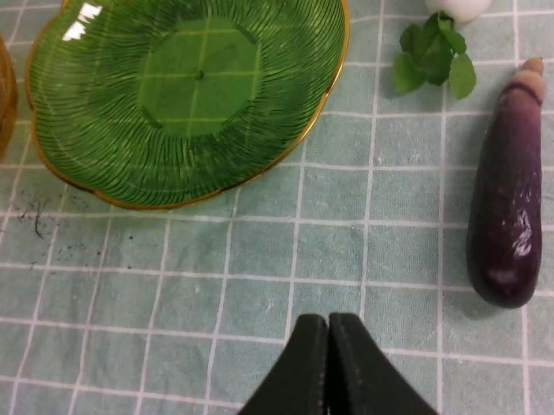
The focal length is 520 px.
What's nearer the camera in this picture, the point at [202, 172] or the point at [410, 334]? point at [410, 334]
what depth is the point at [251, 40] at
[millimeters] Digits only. 417
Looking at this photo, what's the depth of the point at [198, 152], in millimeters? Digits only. 397
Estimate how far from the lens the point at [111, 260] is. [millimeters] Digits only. 386
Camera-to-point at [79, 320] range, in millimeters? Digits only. 379
